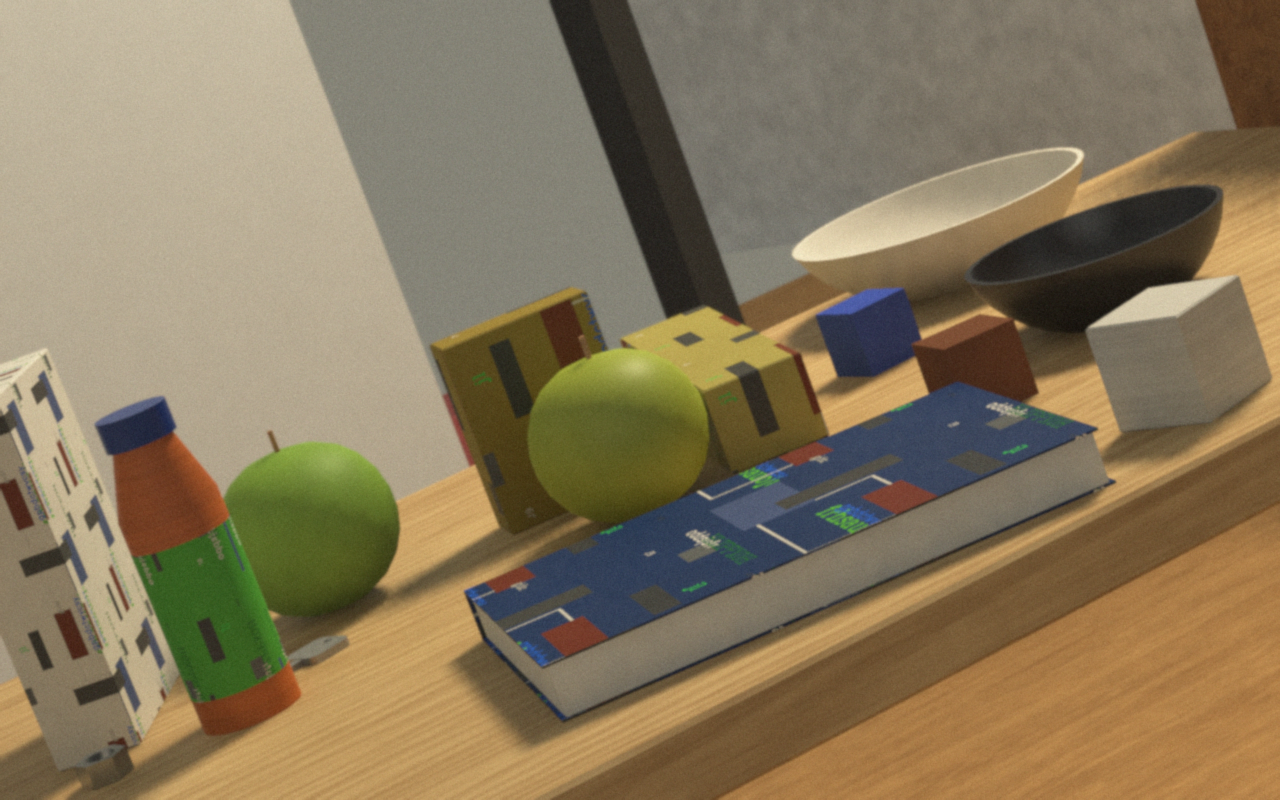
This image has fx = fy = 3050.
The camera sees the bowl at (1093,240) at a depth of 1.42 m.
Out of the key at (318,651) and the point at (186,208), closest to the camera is the key at (318,651).
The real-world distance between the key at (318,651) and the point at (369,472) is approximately 0.10 m.
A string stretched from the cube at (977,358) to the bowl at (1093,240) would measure 0.17 m.
